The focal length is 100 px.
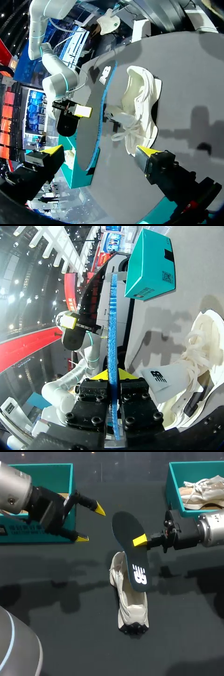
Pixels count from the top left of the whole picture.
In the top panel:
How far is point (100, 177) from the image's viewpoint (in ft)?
1.50

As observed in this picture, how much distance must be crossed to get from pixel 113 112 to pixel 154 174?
0.21 m

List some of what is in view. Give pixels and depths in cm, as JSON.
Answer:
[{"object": "shoe", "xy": [142, 107], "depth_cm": 25.4}]

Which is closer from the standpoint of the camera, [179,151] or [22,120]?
[179,151]

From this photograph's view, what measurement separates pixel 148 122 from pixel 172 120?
84 millimetres

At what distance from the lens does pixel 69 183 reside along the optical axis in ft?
1.49

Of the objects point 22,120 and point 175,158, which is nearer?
point 175,158

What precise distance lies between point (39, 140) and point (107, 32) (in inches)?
262.02

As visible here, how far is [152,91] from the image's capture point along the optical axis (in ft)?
0.92

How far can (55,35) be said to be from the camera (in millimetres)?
1556

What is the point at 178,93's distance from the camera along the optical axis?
0.26 m

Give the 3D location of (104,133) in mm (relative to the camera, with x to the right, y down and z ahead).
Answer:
(-39, 111, 498)

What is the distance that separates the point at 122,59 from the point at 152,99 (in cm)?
30.9

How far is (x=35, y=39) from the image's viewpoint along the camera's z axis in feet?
1.03

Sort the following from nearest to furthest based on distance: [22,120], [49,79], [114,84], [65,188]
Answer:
[49,79], [114,84], [65,188], [22,120]

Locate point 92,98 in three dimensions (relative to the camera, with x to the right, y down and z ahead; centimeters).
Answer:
(-4.4, -3.1, 22.2)

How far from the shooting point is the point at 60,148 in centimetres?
9.2

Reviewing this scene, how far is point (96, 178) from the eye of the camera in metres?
0.47
